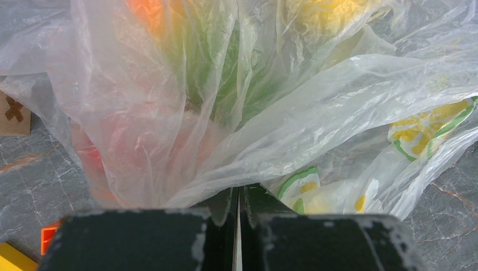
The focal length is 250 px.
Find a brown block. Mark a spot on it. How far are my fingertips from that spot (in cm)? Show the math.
Where the fingertips would meet: at (239, 166), depth ~ 14.9 cm
Brown block: at (15, 115), depth ~ 14.7 cm
Forward = object depth - fingertip depth = 14.7 - 14.9 = -0.2 cm
Right of the fingertips ~ -13.6 cm
Down from the fingertips ~ -3.1 cm
Distance = sqrt(forward**2 + right**2 + down**2) = sqrt((-0.2)**2 + (-13.6)**2 + (-3.1)**2) = 14.0 cm
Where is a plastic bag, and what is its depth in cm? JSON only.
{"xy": [221, 93], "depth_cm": 15.9}
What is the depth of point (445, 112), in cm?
17.9
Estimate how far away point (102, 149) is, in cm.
14.3
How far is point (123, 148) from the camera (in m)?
0.143
